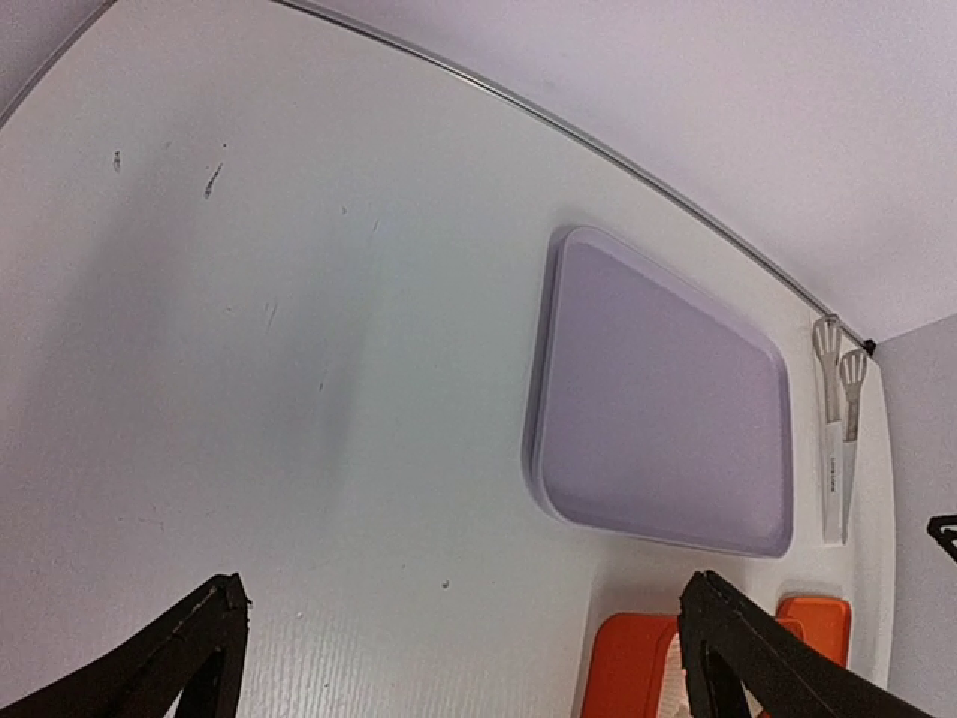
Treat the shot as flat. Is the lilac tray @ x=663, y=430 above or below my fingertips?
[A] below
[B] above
[B]
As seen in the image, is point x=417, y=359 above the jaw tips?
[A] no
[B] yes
[B]
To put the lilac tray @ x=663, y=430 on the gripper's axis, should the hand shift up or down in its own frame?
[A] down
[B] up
[A]
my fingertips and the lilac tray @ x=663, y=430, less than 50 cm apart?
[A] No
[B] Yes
[B]
